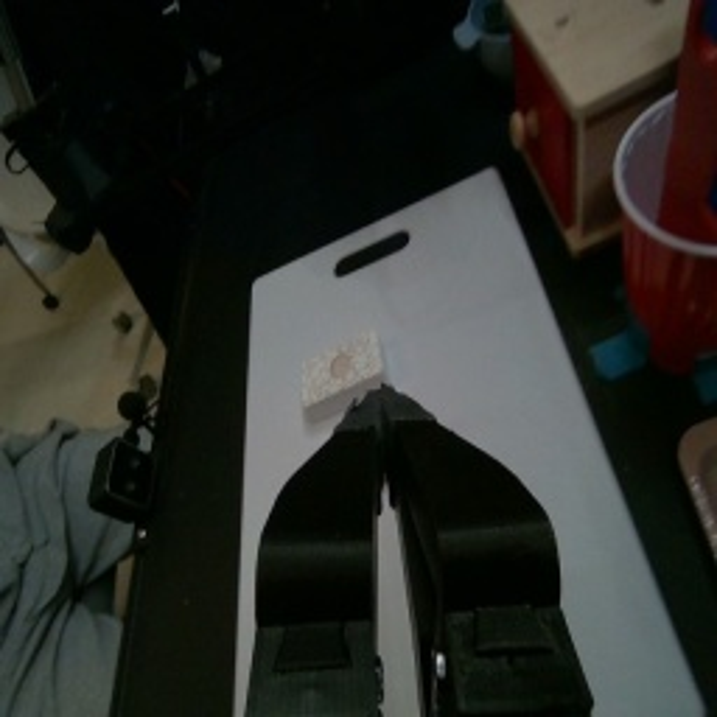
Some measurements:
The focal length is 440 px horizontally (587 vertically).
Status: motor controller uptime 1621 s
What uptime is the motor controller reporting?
The motor controller reports an uptime of 1621 s.

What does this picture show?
A black gripper reaches over a cutting board toward a small, pale, speckled block on a dark table.

Give me the direct distance from the red cup at (665, 289) to the board at (463, 309).
approx. 6.3 inches

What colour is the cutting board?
White or light grey

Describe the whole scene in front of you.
Your black gripper is above a pale cutting board on a dark table, with its tips close to a small speckled block. To the right are a wooden box with a red front and a red container with a pale rim. On the left, grey fabric and a light floor can be seen beyond the table's edge.

How far does the camera sit from the board at (463, 309)?
approx. 15.1 inches

